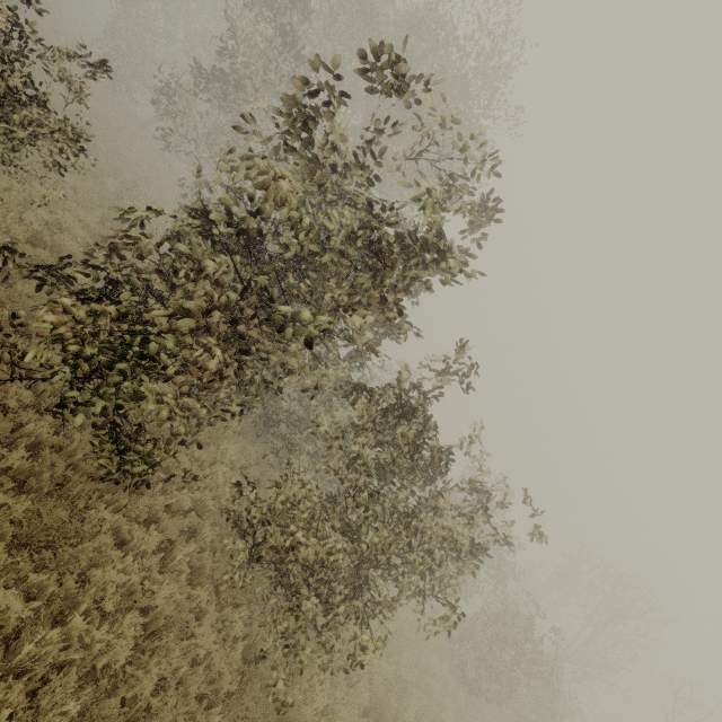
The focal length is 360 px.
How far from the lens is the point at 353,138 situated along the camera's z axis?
19.1 meters

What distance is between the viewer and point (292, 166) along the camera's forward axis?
18.7 ft

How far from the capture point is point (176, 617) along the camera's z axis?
17.6 ft

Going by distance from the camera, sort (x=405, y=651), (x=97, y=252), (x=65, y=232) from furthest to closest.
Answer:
(x=405, y=651) > (x=97, y=252) > (x=65, y=232)

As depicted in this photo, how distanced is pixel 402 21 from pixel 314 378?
50.7 feet

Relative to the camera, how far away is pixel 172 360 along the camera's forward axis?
209 inches

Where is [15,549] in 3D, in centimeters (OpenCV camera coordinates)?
(-420, 229, 438)

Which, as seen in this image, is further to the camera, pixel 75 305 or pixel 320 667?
pixel 320 667

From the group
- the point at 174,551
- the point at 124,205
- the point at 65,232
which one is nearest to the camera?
the point at 174,551

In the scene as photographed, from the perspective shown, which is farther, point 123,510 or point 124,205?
point 124,205

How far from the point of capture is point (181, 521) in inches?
270

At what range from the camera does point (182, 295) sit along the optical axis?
418 cm

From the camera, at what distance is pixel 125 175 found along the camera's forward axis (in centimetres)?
1809

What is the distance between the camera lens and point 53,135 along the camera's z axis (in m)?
4.32

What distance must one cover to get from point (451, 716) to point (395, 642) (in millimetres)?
3330

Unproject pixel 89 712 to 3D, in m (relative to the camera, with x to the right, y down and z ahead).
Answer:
(-2.84, 3.68, 3.78)

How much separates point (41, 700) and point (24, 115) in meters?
6.66

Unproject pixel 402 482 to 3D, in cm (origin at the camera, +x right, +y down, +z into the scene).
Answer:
(85, 251, 747)

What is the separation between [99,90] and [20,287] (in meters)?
26.3

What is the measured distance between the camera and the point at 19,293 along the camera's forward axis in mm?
6855

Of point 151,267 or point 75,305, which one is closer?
point 75,305

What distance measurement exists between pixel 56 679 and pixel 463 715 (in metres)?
14.6

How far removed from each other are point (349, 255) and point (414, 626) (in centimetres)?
1591
